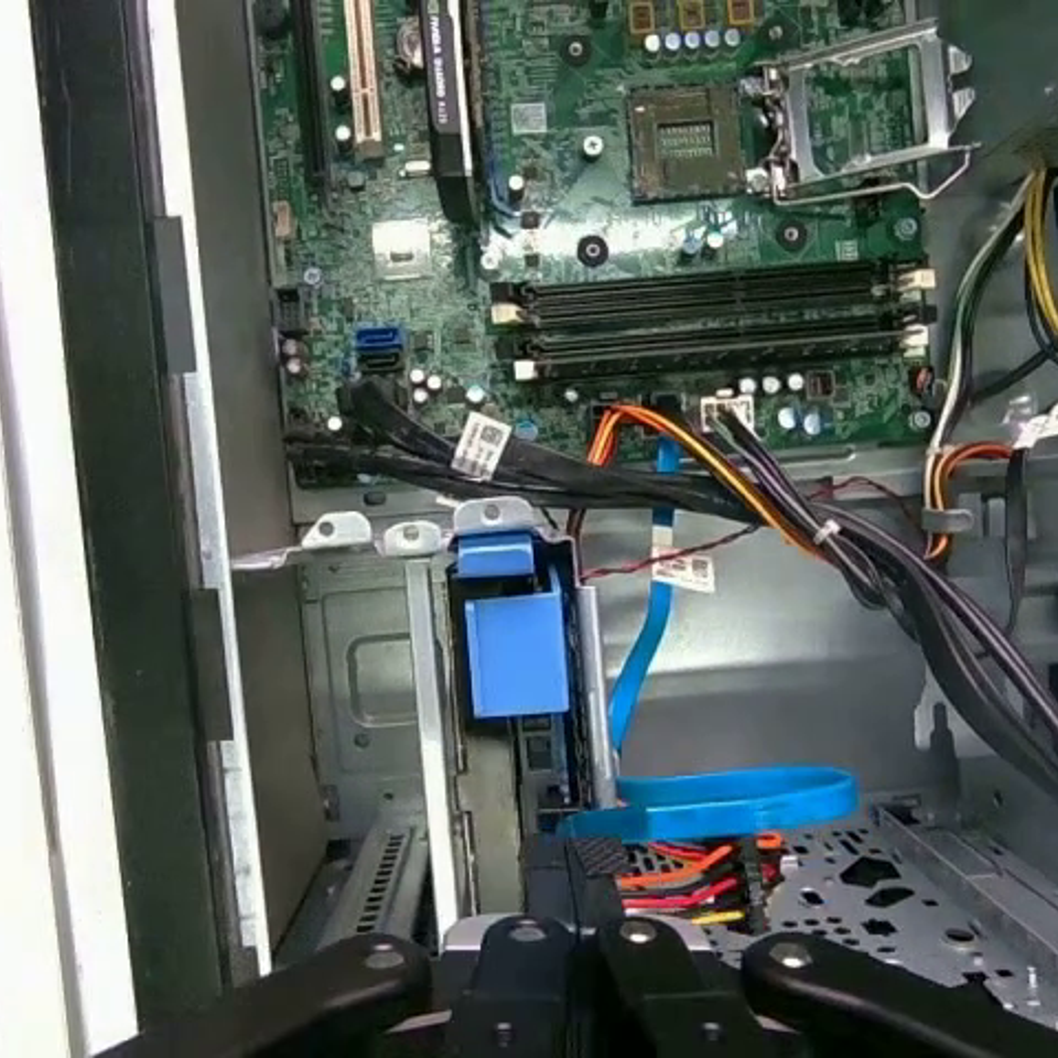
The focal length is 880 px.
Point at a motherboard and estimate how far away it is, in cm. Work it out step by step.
Pixel: (538, 230)
Edges: (272, 227), (922, 227)
Size in pixels = 922 - 272 = 650 px
Physical size: about 24.4 cm
Depth = focal length * physical size / size in pixels = 880 * 24.4 / 650 = 33.0 cm
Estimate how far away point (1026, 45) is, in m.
0.270
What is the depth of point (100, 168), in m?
0.172
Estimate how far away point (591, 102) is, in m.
0.326
